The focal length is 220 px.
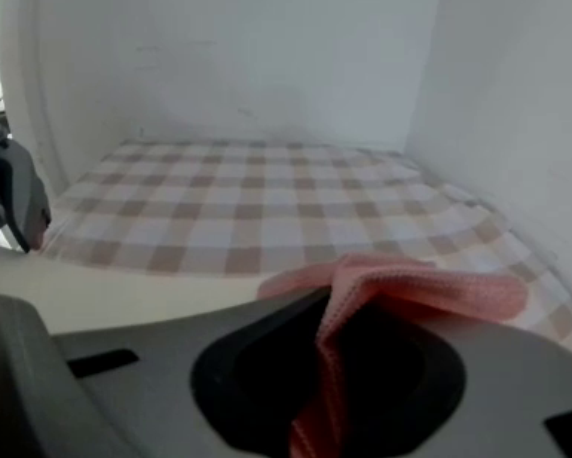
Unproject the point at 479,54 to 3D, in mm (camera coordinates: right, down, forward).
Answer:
(326, -289, 216)

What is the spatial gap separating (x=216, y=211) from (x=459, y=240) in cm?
30.6

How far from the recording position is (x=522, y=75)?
157 mm

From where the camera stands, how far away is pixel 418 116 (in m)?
0.425

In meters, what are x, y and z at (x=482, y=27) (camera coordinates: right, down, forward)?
(0.326, -0.332, 0.187)

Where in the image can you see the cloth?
(355, 286)

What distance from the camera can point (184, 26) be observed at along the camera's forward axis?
324mm

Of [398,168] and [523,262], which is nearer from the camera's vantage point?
[523,262]

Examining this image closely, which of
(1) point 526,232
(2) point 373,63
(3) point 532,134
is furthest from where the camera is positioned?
(2) point 373,63

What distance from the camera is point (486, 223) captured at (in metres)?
0.242

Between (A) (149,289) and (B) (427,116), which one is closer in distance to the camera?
(A) (149,289)

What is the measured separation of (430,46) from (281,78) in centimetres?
35.5

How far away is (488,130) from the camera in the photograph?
0.816 feet

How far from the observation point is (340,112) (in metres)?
0.448

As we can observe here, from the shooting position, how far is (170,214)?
26.8 cm

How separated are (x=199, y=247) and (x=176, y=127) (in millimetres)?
369

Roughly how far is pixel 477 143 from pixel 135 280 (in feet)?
1.660

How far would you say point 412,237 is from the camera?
245 mm
